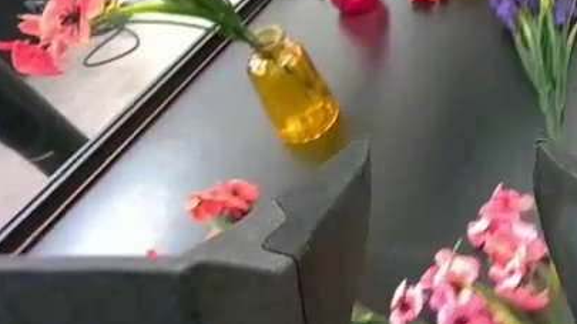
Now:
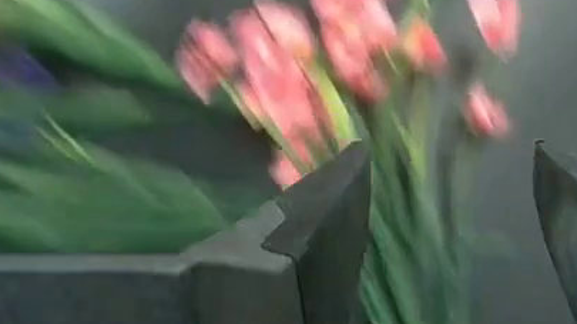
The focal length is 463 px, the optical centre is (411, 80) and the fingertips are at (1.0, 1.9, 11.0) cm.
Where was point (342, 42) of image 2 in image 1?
[505, 267]
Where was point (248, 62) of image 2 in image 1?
[439, 308]
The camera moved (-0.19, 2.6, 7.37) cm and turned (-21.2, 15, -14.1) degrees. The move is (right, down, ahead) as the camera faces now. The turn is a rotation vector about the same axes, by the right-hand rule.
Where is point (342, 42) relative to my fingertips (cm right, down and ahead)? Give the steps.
Match in image 1: (505, 267)
Lens distortion: small
Corrected for the turn = (505, 267) rotated by (21.2, -15, 14.1) degrees = (356, 88)
Parallax in y = 88 - 42 = 46 px
Pixels from centre = 88 - 80 = 8 px
Depth = (focal length * move down - pixels from centre * move ahead) / parallax = (463 * 2.6 - 8 * 7.37) / 46 = (1203.8 - 58.96) / 46 = 1144.84 / 46 = 24.9 cm
Right of the camera = (x - centre x) * depth / focal length = (342 - 411) * 24.9 / 463 = -3.7 cm
Down from the camera = (y - centre y) * depth / focal length = (42 - 80) * 24.9 / 463 = -2.0 cm
From the fingertips = (right, down, depth) - fingertips = (-3.7, -2.0, 24.9) - (1.0, 1.9, 11.0) = (-4.7, -3.9, 13.9) cm
Between the fingers? no
